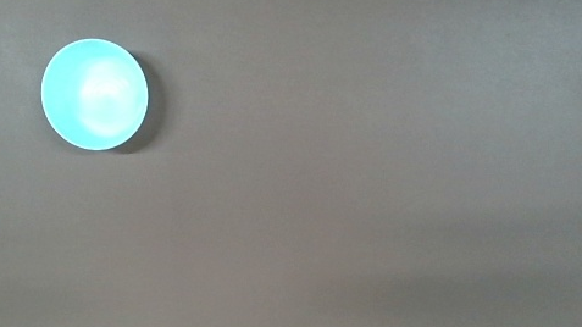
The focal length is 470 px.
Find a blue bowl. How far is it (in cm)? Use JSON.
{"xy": [93, 86], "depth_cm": 55.5}
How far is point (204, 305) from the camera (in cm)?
59.5
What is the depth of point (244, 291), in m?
0.589
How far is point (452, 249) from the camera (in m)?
0.567
